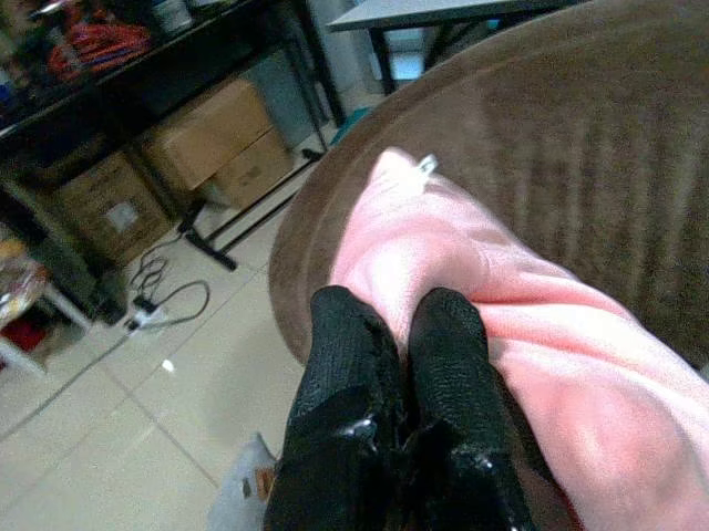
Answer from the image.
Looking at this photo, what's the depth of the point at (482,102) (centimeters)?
Roughly 52.1 cm.
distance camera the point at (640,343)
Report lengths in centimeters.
Roughly 11.0 cm.
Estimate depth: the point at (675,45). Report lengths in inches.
Roughly 16.9 in.
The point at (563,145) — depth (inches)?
Roughly 19.2 in.
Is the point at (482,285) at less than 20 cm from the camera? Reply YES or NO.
YES.
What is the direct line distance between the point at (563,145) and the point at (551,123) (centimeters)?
Roughly 2.8 cm.
